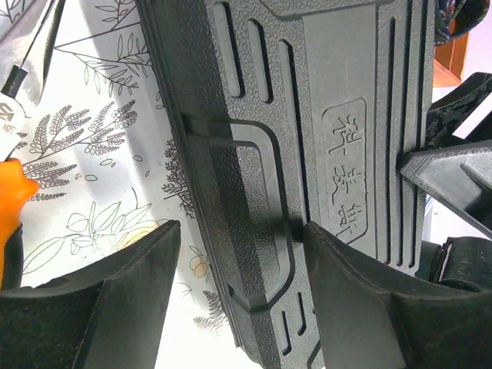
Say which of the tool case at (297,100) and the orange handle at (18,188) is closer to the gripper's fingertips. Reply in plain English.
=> Comparing the tool case at (297,100) with the orange handle at (18,188), the fingertips are nearer to the tool case.
